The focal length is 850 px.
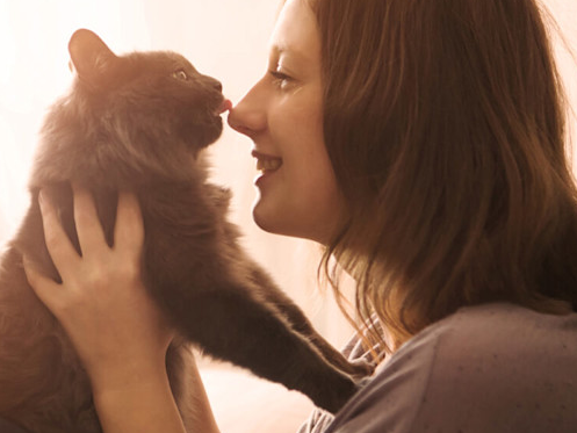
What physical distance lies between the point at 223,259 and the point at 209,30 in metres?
1.74

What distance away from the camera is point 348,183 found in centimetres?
110

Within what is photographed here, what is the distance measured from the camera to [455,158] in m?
1.01

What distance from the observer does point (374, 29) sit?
1.07 metres

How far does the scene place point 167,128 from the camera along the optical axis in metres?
1.38

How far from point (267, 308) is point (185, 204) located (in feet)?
0.69

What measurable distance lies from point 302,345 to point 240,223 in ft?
5.39

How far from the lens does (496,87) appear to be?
1023 mm

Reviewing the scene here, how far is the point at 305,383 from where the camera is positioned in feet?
3.84

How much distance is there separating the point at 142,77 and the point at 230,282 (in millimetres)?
407

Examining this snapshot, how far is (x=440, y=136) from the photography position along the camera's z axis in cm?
102

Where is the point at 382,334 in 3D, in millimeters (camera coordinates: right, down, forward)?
(140, 179, 1295)

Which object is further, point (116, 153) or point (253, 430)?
point (253, 430)

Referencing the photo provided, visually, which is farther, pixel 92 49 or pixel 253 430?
pixel 253 430

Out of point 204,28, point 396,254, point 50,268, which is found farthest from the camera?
point 204,28

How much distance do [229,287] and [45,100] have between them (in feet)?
5.84

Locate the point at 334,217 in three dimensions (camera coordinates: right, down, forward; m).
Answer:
(0.06, 0.00, 1.18)

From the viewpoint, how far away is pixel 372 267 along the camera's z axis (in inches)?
41.8

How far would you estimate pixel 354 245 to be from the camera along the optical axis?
111 cm

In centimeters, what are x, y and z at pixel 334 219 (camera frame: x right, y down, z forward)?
(6, 1, 118)

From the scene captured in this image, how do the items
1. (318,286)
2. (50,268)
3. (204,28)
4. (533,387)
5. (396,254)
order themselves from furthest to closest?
(204,28) → (318,286) → (50,268) → (396,254) → (533,387)

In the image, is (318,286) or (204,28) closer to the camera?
(318,286)

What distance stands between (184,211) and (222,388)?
610 millimetres
